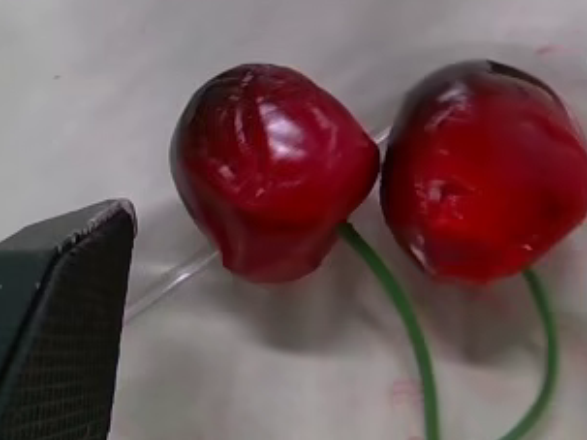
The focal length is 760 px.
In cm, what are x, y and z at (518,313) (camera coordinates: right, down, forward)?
(3.6, 1.5, 12.2)

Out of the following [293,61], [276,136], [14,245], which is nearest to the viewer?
[14,245]

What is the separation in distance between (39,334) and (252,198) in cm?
4.2

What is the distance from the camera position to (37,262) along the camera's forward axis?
0.246ft

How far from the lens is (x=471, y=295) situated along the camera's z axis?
0.124 metres

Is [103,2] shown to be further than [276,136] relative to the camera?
Yes

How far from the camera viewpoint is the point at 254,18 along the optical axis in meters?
0.144

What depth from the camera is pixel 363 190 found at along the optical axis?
112 mm

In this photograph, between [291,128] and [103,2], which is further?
[103,2]

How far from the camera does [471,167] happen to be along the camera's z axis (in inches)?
4.17

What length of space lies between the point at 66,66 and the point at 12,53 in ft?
0.039

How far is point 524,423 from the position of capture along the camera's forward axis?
0.387ft

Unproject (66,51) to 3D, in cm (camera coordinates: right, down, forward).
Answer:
(-4.4, -3.3, 14.6)

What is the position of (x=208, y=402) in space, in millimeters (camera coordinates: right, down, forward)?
(-14, 29, 124)

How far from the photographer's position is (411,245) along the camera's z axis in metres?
0.112

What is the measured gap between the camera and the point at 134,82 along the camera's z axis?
14.3cm

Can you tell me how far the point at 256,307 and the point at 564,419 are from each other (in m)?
0.051

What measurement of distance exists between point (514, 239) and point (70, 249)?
0.060 m

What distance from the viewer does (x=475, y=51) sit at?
0.138 metres

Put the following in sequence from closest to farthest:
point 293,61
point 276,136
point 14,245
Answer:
1. point 14,245
2. point 276,136
3. point 293,61

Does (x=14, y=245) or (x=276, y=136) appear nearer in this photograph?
(x=14, y=245)

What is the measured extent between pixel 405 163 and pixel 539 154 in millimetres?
19
